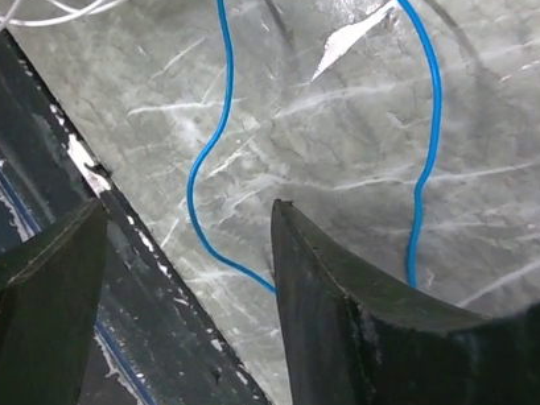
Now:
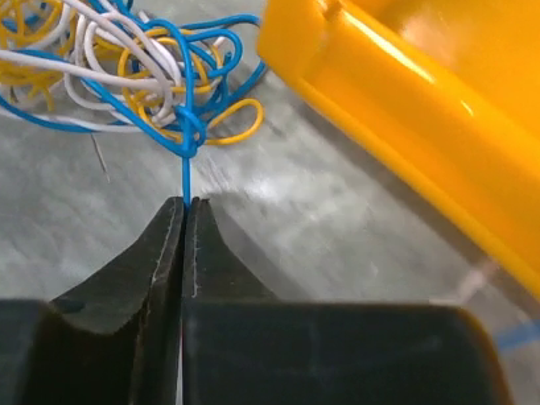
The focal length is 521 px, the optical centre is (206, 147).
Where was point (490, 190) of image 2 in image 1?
out of view
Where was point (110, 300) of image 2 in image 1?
on the gripper
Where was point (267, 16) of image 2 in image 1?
out of view
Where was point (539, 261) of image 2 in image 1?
out of view
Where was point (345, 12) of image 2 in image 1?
out of view
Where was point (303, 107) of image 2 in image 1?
out of view
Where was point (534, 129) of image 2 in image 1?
out of view
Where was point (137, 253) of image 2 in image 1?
on the gripper
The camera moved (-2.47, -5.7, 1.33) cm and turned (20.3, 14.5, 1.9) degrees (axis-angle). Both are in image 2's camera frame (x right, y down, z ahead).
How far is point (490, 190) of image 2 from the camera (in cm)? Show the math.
Same point in image 1: out of view, so can't triangulate
Depth by eye ≈ 9.9 cm
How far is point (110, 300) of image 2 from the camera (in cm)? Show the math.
Same point in image 1: it moves with the camera, so can't triangulate
Depth by eye ≈ 7.8 cm
